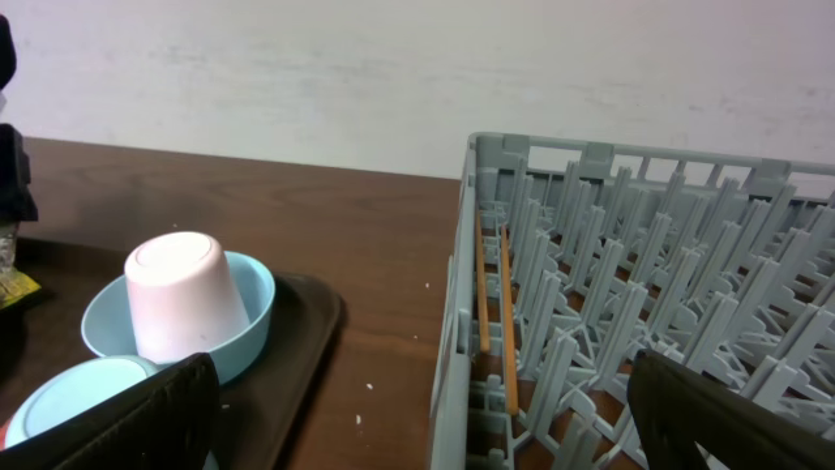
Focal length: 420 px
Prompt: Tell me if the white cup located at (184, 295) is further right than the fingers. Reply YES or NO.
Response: NO

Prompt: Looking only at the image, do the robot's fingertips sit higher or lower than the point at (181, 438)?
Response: higher

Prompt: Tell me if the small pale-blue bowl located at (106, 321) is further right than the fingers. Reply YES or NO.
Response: NO

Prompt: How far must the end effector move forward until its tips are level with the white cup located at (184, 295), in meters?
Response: approximately 0.139 m

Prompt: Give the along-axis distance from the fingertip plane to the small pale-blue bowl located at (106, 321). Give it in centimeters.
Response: approximately 15.4 cm

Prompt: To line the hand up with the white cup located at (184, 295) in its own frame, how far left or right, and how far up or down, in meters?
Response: left 0.136 m, down 0.066 m

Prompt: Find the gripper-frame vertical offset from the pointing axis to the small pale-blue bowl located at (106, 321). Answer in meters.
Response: down 0.097 m

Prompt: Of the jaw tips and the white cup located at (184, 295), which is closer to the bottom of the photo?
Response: the jaw tips

